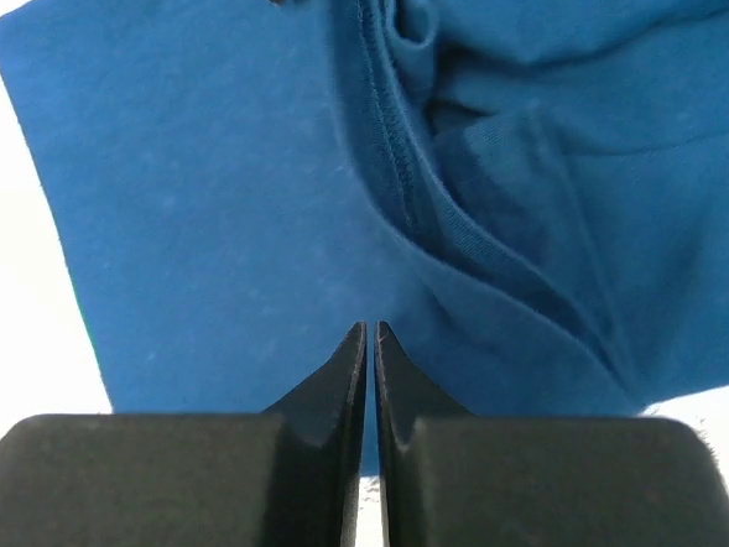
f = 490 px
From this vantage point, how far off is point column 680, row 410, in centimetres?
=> 14.6
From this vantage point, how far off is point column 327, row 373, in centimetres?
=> 10.3
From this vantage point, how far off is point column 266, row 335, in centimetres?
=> 18.9
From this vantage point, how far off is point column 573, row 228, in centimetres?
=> 14.4
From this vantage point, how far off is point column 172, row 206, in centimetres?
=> 19.7
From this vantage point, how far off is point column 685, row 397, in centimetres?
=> 14.6
